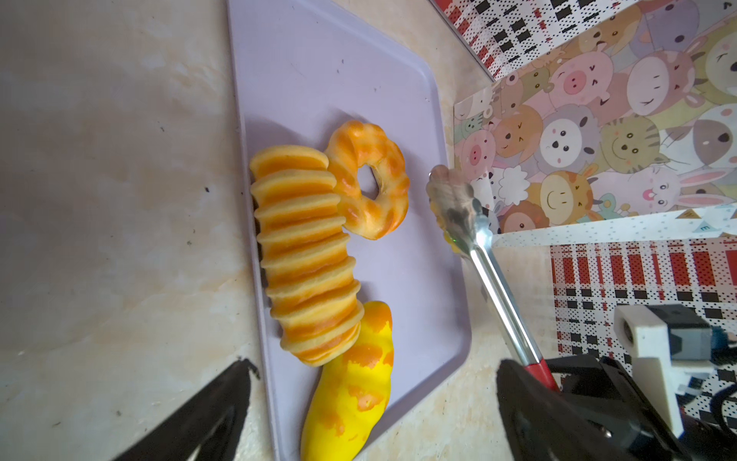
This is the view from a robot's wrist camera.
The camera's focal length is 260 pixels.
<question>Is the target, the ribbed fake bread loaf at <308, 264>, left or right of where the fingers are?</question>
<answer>To line up with the ribbed fake bread loaf at <308, 264>, the gripper must shift left.</answer>
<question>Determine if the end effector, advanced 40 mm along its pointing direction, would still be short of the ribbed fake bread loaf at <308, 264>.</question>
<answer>yes</answer>
